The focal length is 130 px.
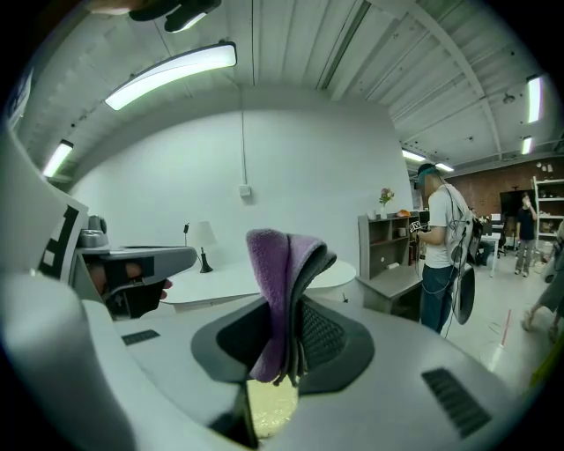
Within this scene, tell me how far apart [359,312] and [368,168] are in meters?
1.529

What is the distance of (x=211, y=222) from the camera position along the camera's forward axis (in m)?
1.030

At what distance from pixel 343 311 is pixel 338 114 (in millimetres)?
1736

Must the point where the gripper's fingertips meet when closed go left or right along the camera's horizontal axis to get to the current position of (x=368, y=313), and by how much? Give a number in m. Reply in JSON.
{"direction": "right", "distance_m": 0.059}

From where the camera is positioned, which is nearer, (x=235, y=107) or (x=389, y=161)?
(x=235, y=107)

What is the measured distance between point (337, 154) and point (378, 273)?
1.252 m

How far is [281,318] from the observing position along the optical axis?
0.088 m

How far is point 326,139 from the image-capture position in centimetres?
110.9

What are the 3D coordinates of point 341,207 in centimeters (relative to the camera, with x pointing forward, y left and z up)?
(114.6, -52.8, 18.5)

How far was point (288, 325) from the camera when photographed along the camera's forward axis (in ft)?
0.292

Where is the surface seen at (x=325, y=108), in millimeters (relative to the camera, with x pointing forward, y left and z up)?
(1101, -449, 1265)

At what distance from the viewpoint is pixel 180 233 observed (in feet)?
3.282

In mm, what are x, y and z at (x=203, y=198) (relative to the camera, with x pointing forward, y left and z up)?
(1014, 677, 247)

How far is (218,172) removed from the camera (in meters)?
1.019

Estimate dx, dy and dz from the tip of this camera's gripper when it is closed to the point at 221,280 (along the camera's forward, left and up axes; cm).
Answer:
(60.4, 35.4, -25.6)

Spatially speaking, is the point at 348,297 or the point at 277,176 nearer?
the point at 277,176

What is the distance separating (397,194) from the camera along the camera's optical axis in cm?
122.4

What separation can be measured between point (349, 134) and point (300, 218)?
1.044 m

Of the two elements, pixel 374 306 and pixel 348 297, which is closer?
pixel 374 306

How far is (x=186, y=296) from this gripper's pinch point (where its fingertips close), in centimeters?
67.6

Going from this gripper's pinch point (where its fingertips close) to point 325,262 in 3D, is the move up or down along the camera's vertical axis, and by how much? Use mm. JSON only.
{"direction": "up", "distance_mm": 26}

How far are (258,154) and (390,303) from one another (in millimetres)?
1651

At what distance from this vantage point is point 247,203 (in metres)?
1.058

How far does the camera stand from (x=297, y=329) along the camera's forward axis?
0.304 feet

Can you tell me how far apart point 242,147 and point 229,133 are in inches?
8.18
